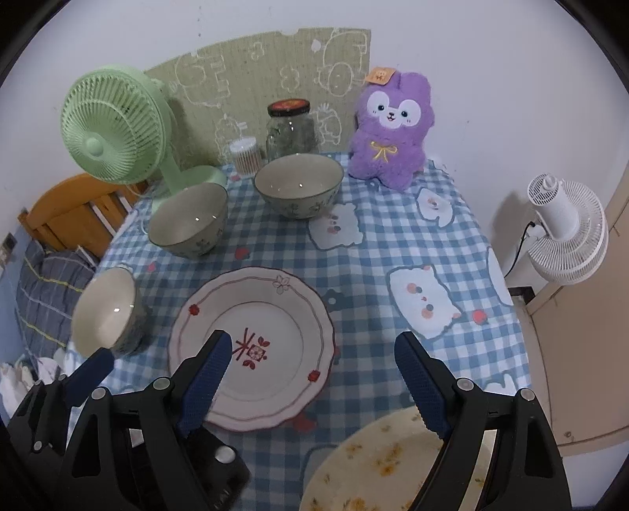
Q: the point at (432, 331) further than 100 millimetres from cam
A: Yes
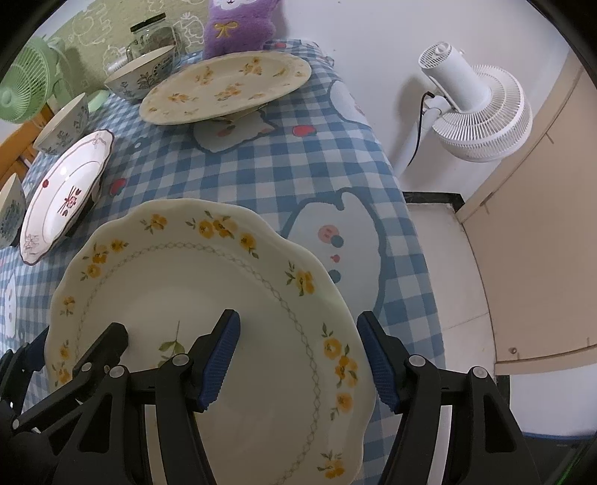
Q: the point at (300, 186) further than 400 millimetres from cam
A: No
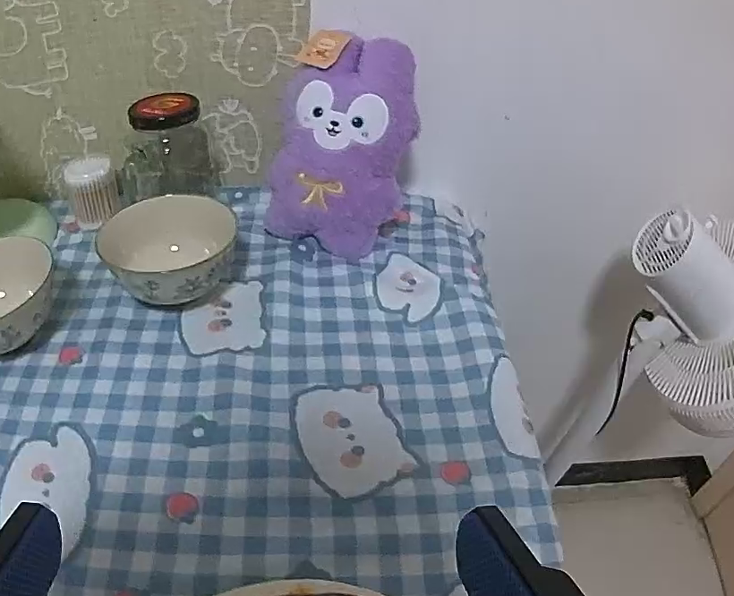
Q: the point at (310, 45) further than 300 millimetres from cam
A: Yes
